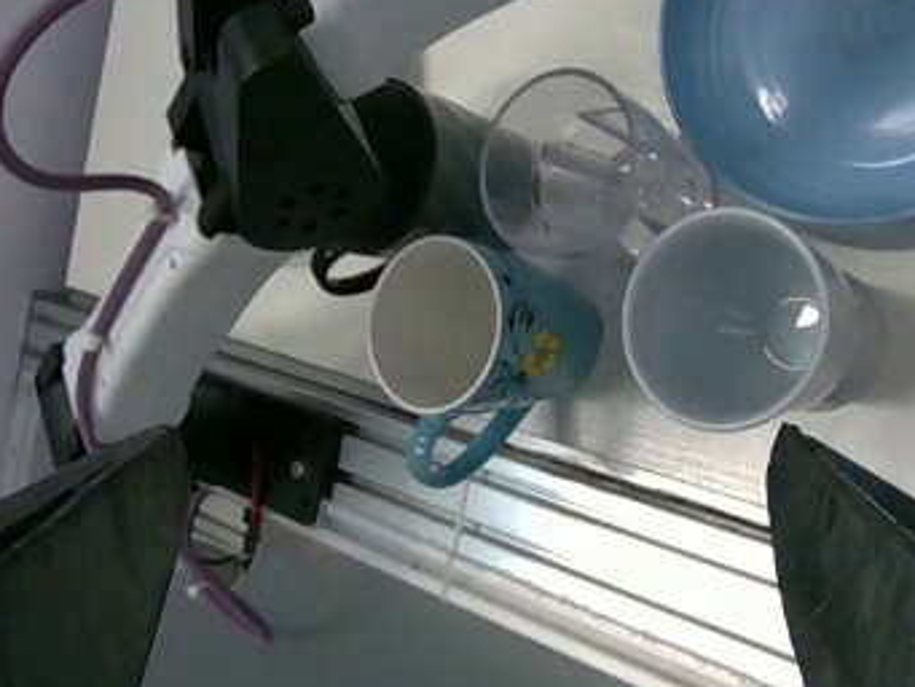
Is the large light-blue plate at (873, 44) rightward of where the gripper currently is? yes
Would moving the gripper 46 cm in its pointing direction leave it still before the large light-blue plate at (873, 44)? no
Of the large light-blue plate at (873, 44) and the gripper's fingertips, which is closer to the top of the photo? the large light-blue plate at (873, 44)
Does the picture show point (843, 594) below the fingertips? yes
